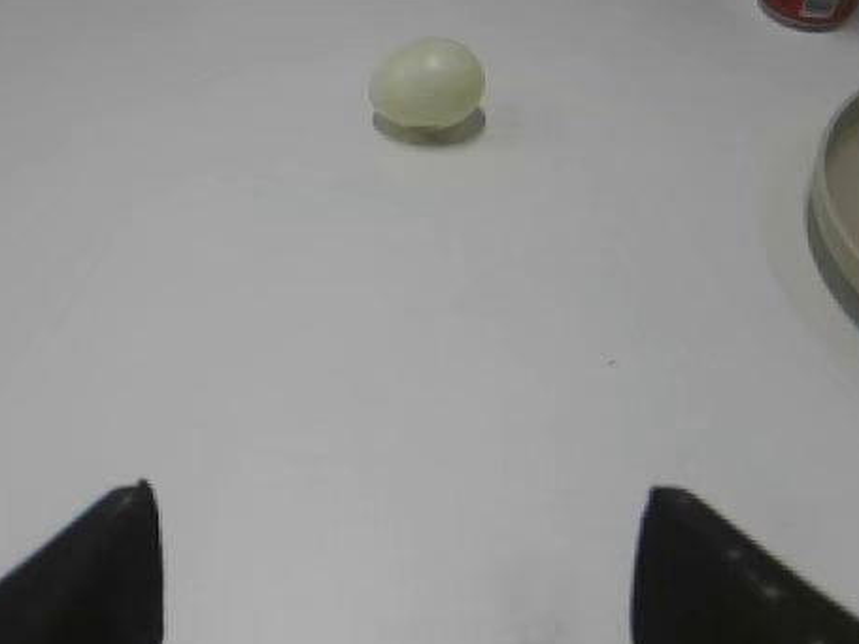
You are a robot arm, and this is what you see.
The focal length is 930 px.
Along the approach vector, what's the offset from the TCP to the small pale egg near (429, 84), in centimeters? ~36.3 centimeters
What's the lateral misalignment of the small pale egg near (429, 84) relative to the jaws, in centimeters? right: 2.3 centimeters
